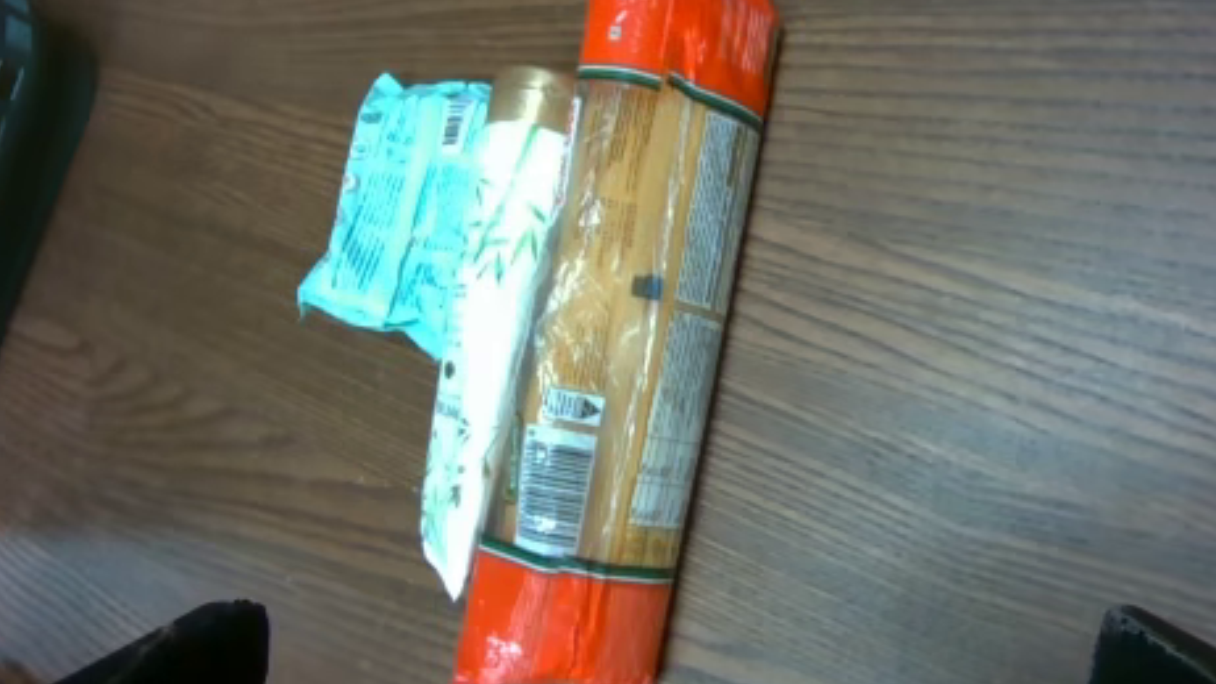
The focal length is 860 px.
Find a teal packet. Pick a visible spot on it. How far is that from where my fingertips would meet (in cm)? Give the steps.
Where the fingertips would meet: at (669, 652), depth: about 9.5 cm
Teal packet: at (382, 274), depth: about 38.3 cm
Forward = object depth - fingertip depth = 38.3 - 9.5 = 28.8 cm
Right of the fingertips: about -12.9 cm
Down from the fingertips: about -6.3 cm
Straight-line distance = sqrt(forward^2 + right^2 + down^2) = sqrt(28.8^2 + (-12.9)^2 + (-6.3)^2) = 32.2 cm
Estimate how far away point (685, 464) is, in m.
0.329
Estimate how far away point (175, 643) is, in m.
0.081
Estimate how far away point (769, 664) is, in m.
0.321
